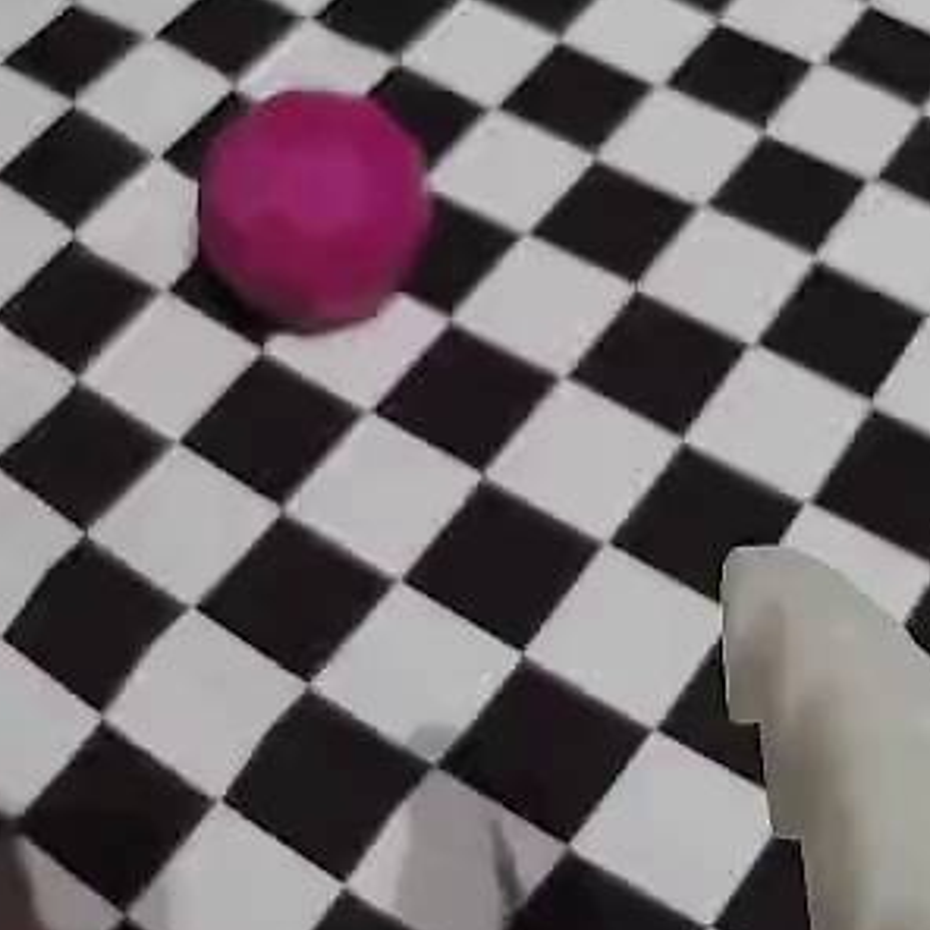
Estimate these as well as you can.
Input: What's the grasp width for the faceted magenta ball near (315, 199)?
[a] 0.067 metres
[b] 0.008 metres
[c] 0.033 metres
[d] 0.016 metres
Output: c
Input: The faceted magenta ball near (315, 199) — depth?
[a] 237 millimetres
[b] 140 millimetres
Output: a
